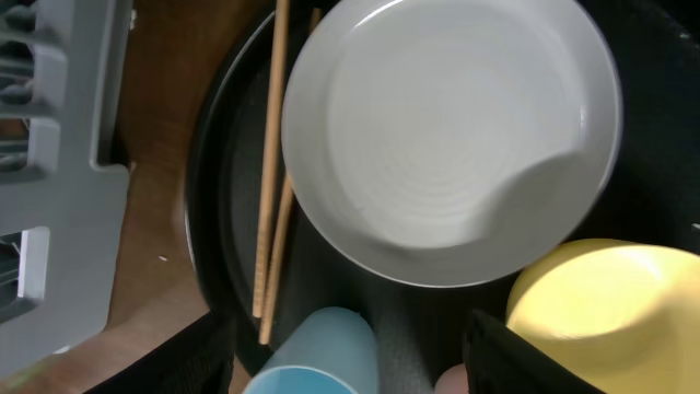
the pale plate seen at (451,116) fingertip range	16 centimeters
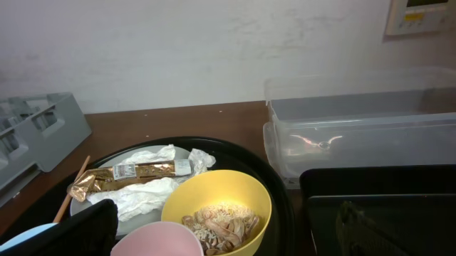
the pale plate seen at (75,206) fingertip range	32 centimeters
